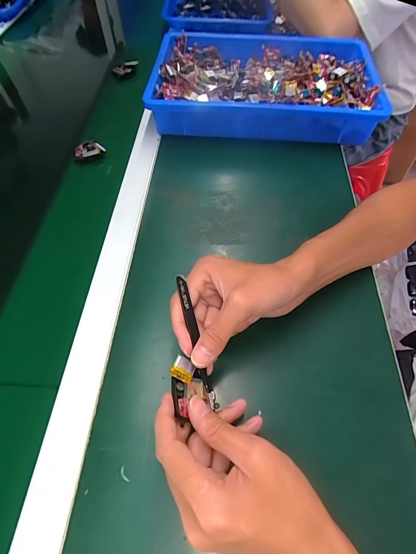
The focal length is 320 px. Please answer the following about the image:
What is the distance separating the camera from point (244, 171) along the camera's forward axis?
0.497 metres

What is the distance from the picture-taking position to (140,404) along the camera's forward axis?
307mm

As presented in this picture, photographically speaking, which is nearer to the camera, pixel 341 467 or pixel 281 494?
pixel 281 494

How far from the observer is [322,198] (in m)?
0.446

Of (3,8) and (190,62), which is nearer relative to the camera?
(190,62)

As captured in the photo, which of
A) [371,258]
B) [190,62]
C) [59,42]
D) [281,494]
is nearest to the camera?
[281,494]

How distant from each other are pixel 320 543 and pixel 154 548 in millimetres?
133

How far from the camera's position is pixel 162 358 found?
1.078ft

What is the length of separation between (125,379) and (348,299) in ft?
0.818

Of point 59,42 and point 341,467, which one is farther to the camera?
point 59,42

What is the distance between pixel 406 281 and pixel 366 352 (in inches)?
21.96

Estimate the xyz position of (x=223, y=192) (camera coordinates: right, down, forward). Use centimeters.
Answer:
(2.2, -12.2, 46.1)

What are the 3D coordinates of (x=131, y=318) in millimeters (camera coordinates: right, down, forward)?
(-85, 47, 355)

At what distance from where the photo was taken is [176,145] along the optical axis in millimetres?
522

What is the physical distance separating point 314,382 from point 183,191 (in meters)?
0.307

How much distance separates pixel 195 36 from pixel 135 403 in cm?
65.6

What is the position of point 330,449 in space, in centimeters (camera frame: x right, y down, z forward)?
(10.6, 15.1, 27.7)

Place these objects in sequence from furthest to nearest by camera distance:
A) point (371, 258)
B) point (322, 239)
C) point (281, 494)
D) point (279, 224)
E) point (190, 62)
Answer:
point (190, 62) → point (279, 224) → point (371, 258) → point (322, 239) → point (281, 494)

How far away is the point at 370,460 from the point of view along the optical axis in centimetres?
27.3

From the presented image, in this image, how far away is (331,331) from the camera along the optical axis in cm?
33.2

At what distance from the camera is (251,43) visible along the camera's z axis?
1.981ft

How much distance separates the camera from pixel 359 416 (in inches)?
11.35

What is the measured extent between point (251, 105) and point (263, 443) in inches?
17.39
